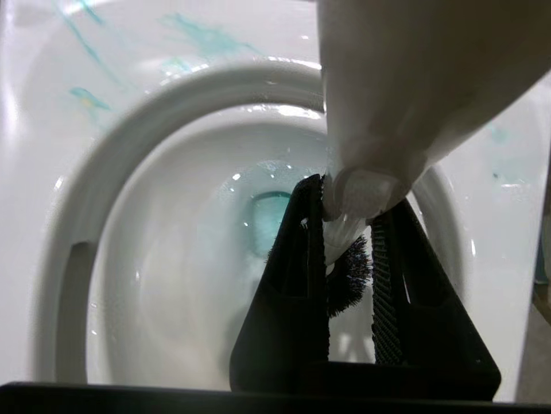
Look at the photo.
**Question:** From the camera's viewpoint, is pixel <200, 125> closer in than pixel <64, 325>? Reply YES or NO.
**Answer:** NO.

**Question:** From the viewpoint of this shot, is pixel <453, 311> under 5cm away? Reply YES or NO.
**Answer:** NO.

**Question:** camera to pixel <208, 85> distance pls
No need to be exact. Answer in a sentence.
**Answer:** The distance from the camera to pixel <208, 85> is 28cm.

**Question:** How far are pixel <64, 325> and pixel <523, 210> from each other? No need to be exact. Answer in a sentence.
**Answer:** The estimated distance from pixel <523, 210> to pixel <64, 325> is 33cm.

**Question:** Let me know the depth of pixel <545, 139>. No need to be exact. Answer in a sentence.
**Answer:** The distance from the camera to pixel <545, 139> comes out to 25cm.

**Question:** the depth at pixel <243, 40>? No need to be exact. Answer in a sentence.
**Answer:** Seen from the camera, pixel <243, 40> lies at a depth of 26cm.

